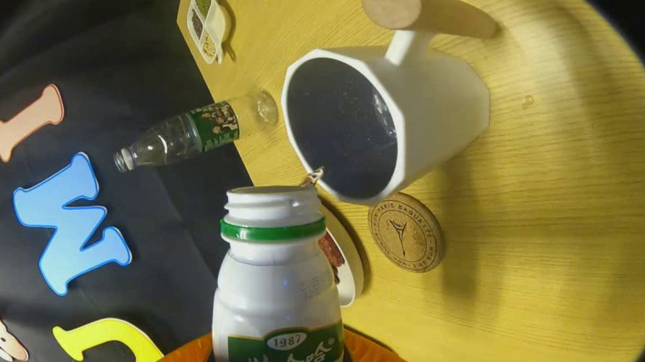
Looking at this photo, what's the depth of the bottle @ column 277, row 321?
A: 82mm
B: 160mm
Answer: A
For the round cork coaster @ column 406, row 233 and pixel column 463, row 194, whose distance to the camera is larger?
A: pixel column 463, row 194
B: the round cork coaster @ column 406, row 233
Answer: B
Is pixel column 242, row 273 or pixel column 417, row 195 the nearer one?
A: pixel column 417, row 195
B: pixel column 242, row 273
Answer: B
From the camera, how far is pixel column 268, row 178?
A: 515mm
B: 135mm
C: 211mm
D: 329mm
Answer: A
How much distance separates the camera from pixel column 171, row 182?
A: 601mm
B: 2658mm
C: 1263mm
Answer: A
